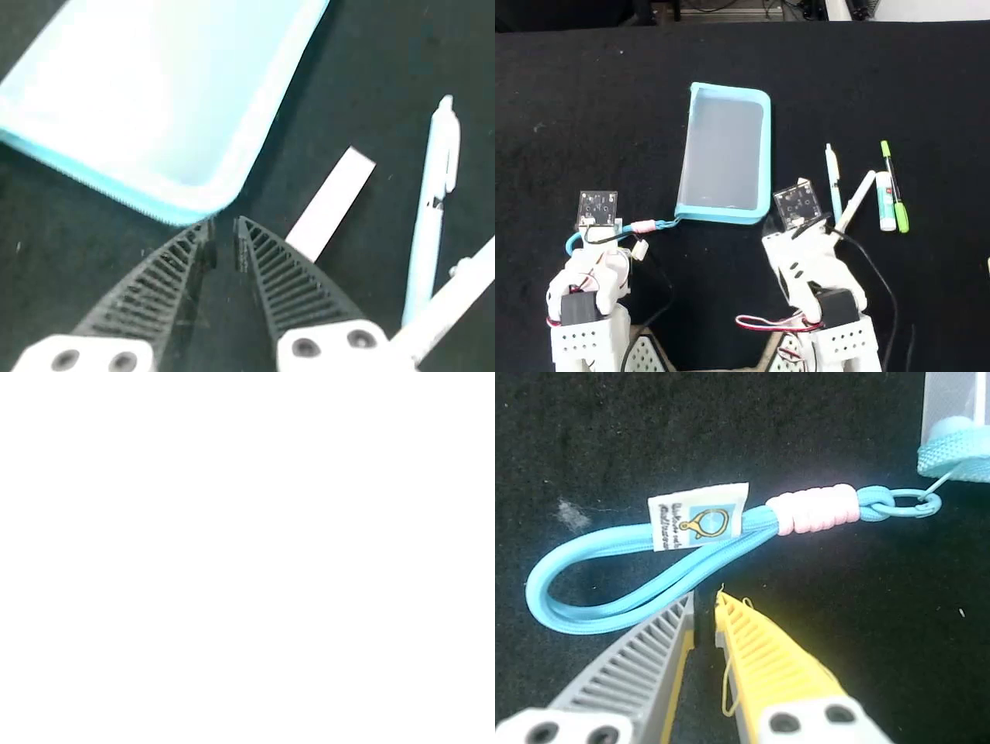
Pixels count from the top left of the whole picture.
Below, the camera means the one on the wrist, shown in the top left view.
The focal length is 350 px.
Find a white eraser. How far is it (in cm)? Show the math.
Position in the image: (329, 203)
Endpoints: (316, 193), (345, 213)
Span in pixels = sqrt((345 - 316)^2 + (213 - 193)^2) = 35 px
Real span ≈ 1.8 cm
Distance from the camera = focal length * real span / span in pixels = 350 * 1.8 / 35 = 18.0 cm
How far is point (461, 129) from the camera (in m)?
0.215
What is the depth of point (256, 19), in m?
0.234
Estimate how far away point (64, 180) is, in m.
0.180
